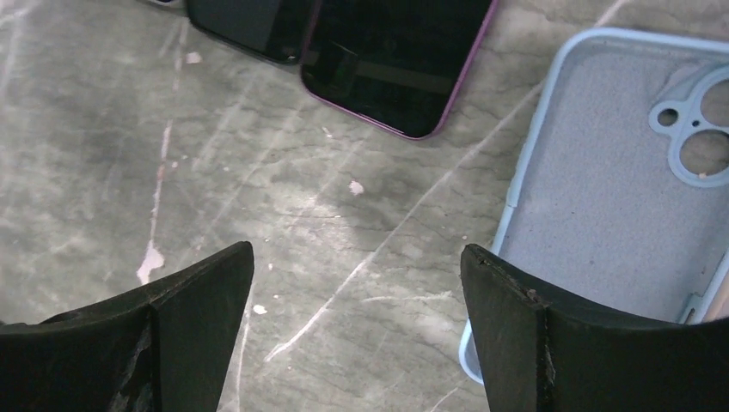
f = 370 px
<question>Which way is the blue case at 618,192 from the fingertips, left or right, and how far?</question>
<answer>From here, 10.2 centimetres right.</answer>
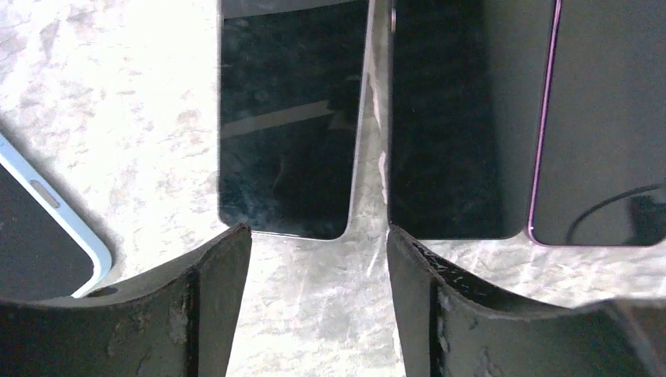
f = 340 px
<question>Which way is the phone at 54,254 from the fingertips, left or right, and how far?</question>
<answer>From here, 14.6 centimetres left.</answer>
